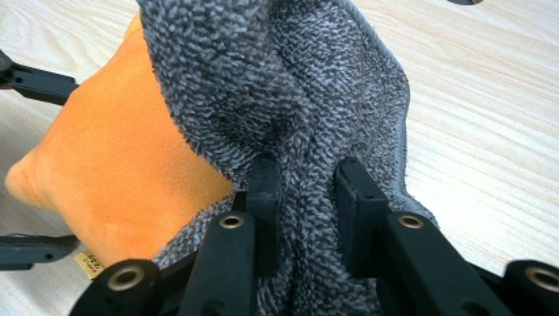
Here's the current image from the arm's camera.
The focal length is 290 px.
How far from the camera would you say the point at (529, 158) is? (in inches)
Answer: 7.9 in.
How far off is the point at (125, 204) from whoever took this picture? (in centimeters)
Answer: 12.3 cm.
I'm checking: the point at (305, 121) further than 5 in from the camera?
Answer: No.
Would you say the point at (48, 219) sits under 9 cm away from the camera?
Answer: No.
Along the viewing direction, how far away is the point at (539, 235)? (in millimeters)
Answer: Approximately 178 mm.
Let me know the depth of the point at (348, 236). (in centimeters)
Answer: Somewhere near 7.8 cm.
